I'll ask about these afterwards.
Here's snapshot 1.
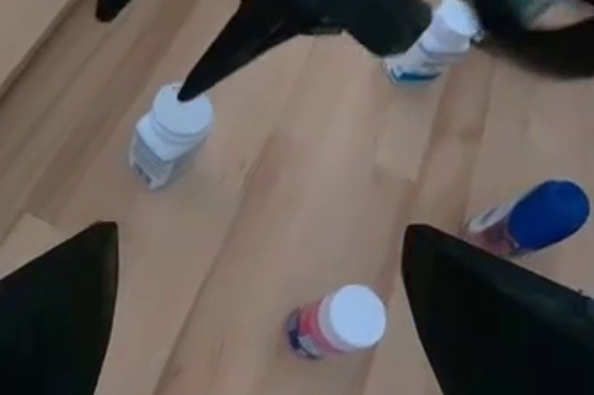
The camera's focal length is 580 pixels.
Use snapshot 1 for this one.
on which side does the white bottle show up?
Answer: left
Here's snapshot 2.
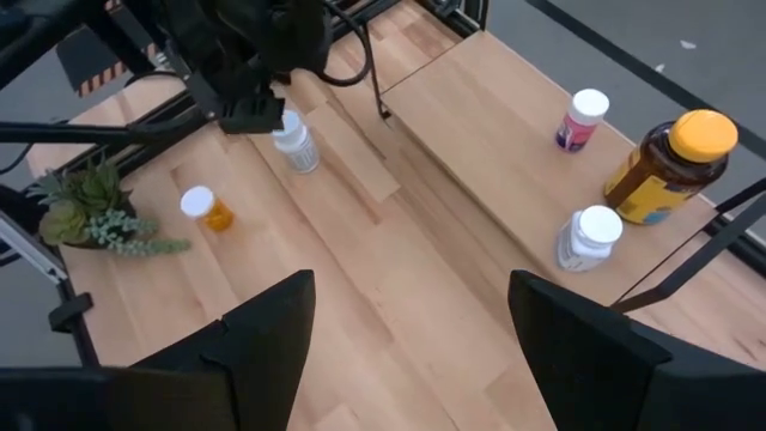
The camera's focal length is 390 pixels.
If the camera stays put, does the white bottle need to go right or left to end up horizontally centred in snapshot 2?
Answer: left
